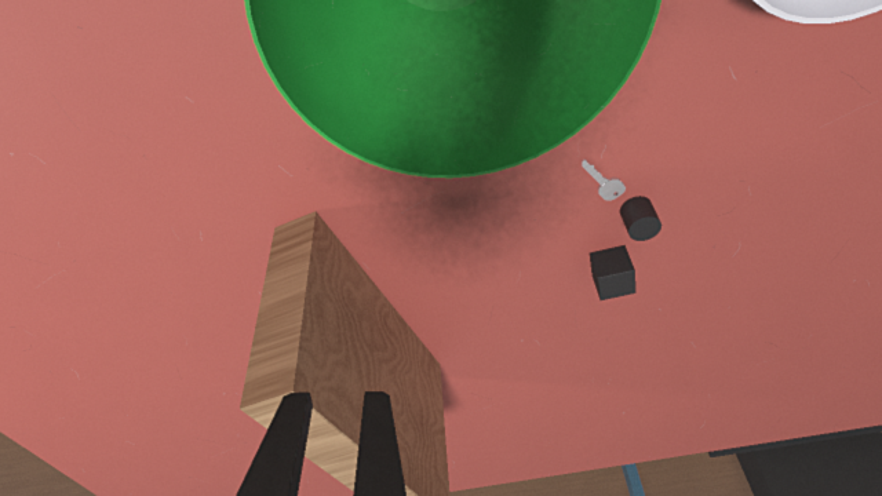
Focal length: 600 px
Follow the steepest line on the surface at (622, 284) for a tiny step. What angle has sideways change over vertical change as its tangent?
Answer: 90 deg.
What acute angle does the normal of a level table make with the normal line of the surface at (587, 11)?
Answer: 59 deg.
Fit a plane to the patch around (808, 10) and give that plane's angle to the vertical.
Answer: 12 deg.
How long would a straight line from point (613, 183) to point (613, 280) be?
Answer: 0.084 metres.
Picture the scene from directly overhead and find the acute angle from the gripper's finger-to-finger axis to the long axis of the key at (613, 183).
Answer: 47 deg.
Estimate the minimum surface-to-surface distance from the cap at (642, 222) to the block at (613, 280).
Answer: 0.027 metres.
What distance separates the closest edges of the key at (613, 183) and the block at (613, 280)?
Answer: 0.056 metres.
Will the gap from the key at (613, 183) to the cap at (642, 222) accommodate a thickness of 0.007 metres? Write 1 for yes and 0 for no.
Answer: 1
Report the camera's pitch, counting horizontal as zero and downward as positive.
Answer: 45 deg.
